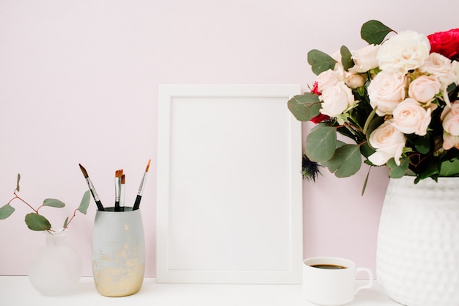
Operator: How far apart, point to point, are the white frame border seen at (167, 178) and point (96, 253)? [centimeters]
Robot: roughly 17.6 centimeters
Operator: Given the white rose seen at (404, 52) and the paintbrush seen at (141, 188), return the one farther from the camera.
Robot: the paintbrush
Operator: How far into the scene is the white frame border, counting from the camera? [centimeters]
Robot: roughly 101.8 centimeters
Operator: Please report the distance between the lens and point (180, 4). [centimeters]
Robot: roughly 104.9 centimeters
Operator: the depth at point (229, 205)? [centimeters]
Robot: roughly 101.9 centimeters
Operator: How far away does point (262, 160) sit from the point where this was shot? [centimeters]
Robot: roughly 102.2 centimeters
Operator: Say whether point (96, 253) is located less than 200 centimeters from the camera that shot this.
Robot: yes
